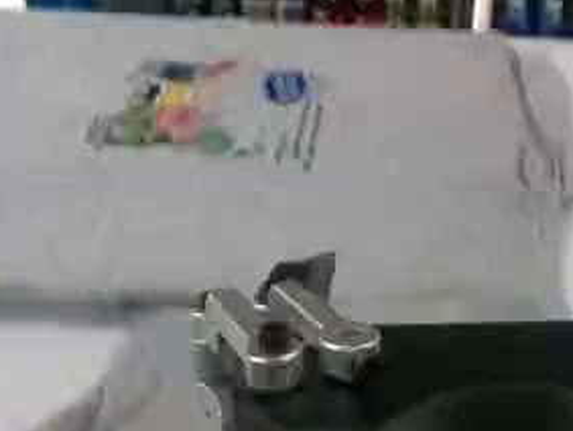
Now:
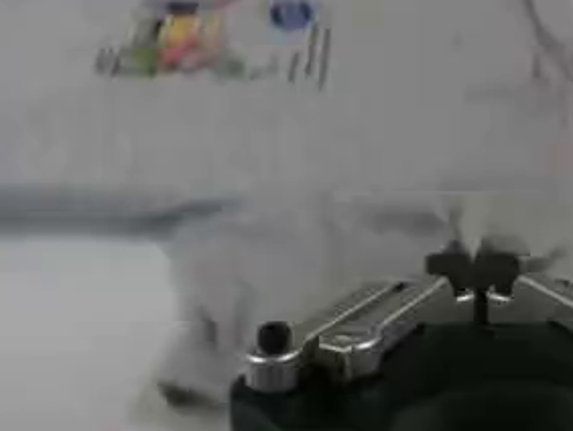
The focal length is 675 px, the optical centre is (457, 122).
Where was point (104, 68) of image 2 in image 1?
[95, 138]
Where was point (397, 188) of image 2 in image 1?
[372, 289]
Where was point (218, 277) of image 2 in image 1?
[184, 382]
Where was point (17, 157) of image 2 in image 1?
out of view
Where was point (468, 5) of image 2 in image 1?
[462, 85]
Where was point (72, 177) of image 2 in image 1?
[50, 261]
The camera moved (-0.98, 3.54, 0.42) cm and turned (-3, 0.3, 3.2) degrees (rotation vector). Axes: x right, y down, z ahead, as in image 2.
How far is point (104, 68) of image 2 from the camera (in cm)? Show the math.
In image 1: (95, 138)
Lens distortion: small
Corrected for the turn = (95, 138) rotated by (3, -0.3, -3.2) degrees = (91, 123)
Parallax in y = 123 − 68 = 55 px
Pixels from centre = 123 − 122 = 1 px
Depth = (focal length × move down − pixels from centre × move ahead) ÷ parallax = (675 × 3.54 − 1 × 0.42) ÷ 55 = (2389.5 − 0.42) ÷ 55 = 2389.08 ÷ 55 = 43.4 cm
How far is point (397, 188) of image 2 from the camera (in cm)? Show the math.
In image 1: (372, 289)
Lens distortion: small
Corrected for the turn = (372, 289) rotated by (3, -0.3, -3.2) degrees = (378, 257)
Parallax in y = 257 − 188 = 69 px
Pixels from centre = 257 − 122 = 135 px
Depth = (focal length × move down − pixels from centre × move ahead) ÷ parallax = (675 × 3.54 − 135 × 0.42) ÷ 69 = (2389.5 − 56.7) ÷ 69 = 2332.8 ÷ 69 = 33.8 cm
